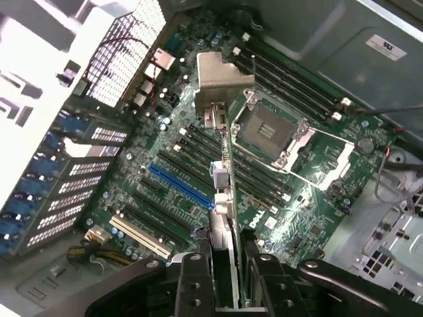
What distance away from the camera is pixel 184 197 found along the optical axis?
33.2cm

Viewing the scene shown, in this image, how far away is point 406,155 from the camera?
1.124 ft

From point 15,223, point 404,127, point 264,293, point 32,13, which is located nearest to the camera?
point 264,293

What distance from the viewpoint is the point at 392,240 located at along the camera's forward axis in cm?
25.3

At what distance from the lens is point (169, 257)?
0.327 m

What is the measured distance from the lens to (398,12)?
178mm

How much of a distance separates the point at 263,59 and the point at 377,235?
0.274 m

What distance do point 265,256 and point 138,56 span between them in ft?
0.799

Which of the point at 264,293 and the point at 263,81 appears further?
the point at 263,81

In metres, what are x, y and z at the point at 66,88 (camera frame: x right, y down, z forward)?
(-0.102, -0.052, 0.183)

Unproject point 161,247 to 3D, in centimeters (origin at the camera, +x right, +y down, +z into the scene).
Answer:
(-6.1, 10.7, 32.1)

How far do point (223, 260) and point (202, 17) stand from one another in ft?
0.996

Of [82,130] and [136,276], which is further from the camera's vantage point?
[82,130]

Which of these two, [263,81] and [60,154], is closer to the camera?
[60,154]

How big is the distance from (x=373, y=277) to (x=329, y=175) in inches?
5.87

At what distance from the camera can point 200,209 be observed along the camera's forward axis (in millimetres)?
333

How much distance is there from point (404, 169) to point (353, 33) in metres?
0.213

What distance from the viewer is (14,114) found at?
1.078 feet

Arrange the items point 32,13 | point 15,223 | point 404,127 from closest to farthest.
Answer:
1. point 15,223
2. point 32,13
3. point 404,127

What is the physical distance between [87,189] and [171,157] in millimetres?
106

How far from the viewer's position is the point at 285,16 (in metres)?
0.260

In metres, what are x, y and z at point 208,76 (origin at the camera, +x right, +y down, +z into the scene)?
(-0.001, -0.039, 0.119)

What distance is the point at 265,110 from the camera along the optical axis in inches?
12.76
